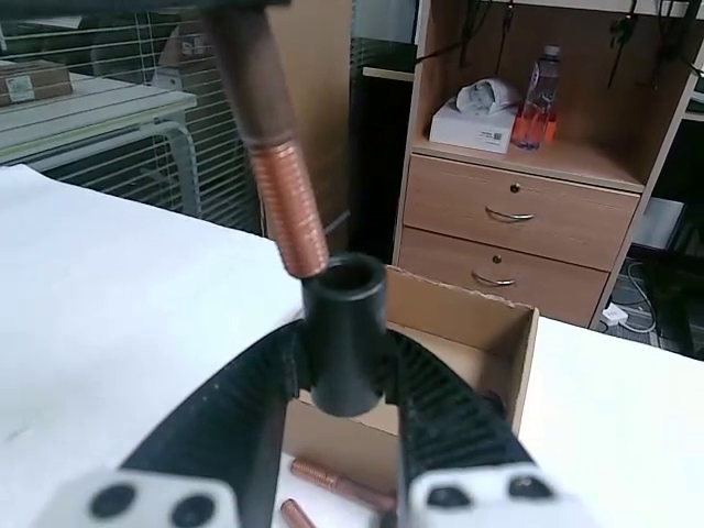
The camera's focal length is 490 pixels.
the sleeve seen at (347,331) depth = 12 centimeters
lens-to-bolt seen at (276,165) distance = 10 centimeters
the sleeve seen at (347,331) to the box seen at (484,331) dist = 29 centimeters
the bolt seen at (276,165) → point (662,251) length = 212 centimeters
